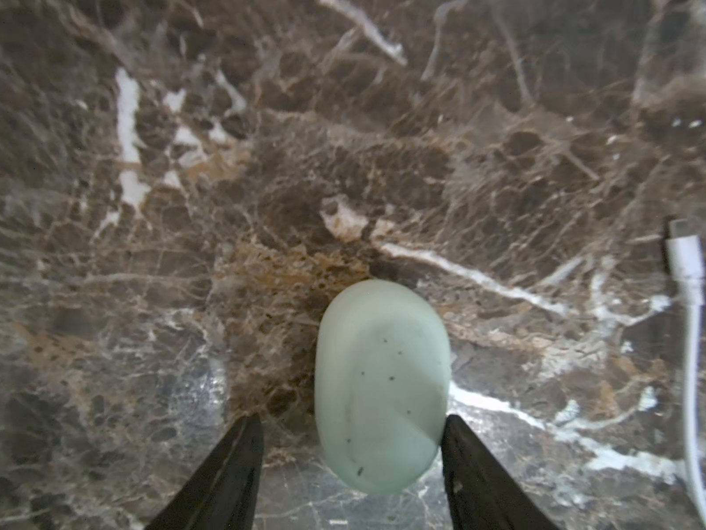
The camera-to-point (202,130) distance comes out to 9.5 centimetres.
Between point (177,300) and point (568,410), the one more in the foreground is point (177,300).
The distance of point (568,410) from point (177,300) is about 15.8 centimetres.
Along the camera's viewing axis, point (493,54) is 10.8 centimetres out.
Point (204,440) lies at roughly 10.3 centimetres from the camera.
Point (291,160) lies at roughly 10.0 centimetres from the camera.
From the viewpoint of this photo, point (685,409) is 12.7 centimetres away.
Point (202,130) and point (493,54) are 10.5 centimetres apart.
